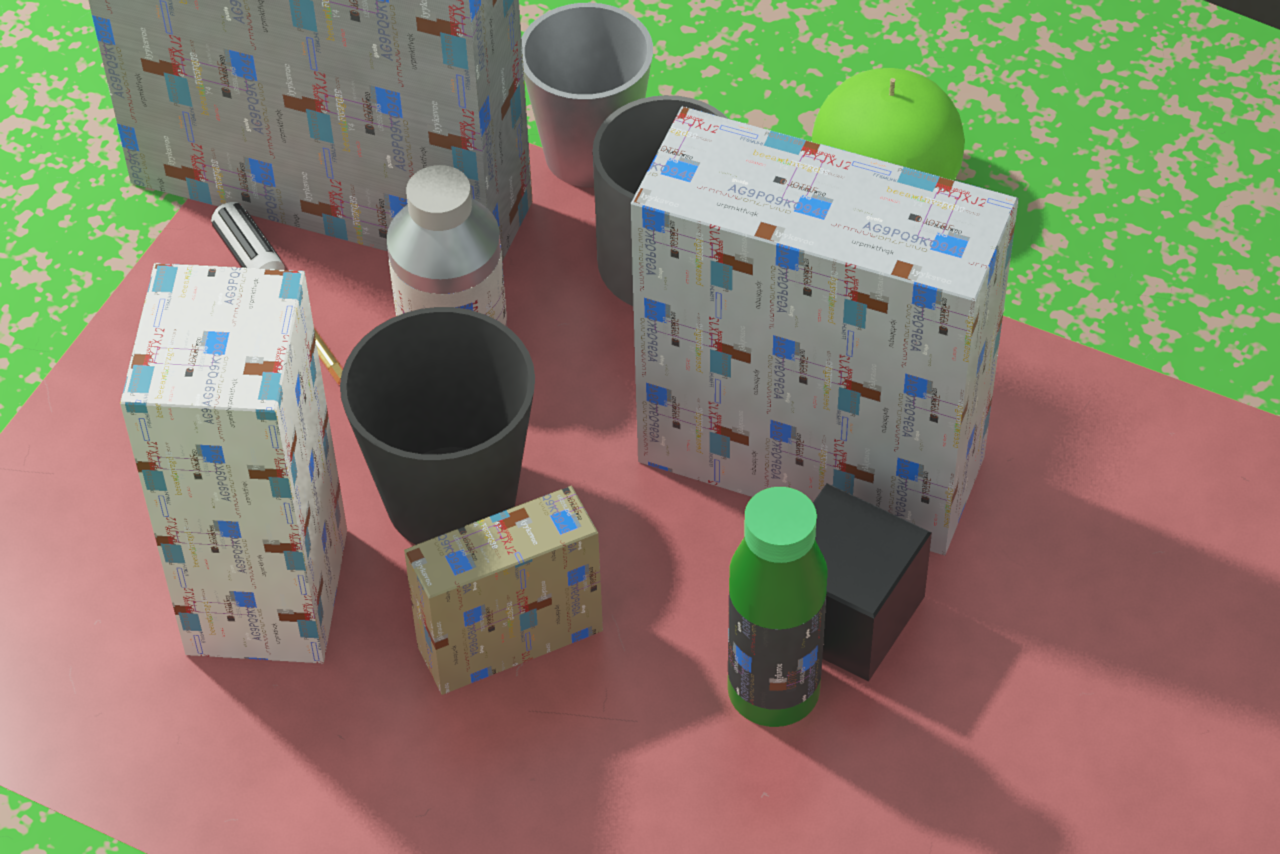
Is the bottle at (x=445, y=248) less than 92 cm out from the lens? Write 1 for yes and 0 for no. 0
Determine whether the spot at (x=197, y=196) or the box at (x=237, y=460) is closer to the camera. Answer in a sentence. The closer one is the box at (x=237, y=460).
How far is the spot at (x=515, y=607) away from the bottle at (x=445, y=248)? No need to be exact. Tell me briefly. Estimated: 18 cm.
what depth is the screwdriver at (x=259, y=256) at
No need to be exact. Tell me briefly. Looks like 145 cm.
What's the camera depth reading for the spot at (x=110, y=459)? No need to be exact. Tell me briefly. Around 140 cm.
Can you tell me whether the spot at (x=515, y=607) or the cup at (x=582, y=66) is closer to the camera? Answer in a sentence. Pretty sure it's the spot at (x=515, y=607).
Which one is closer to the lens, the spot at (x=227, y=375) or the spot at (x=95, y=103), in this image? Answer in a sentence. I'd say the spot at (x=227, y=375).
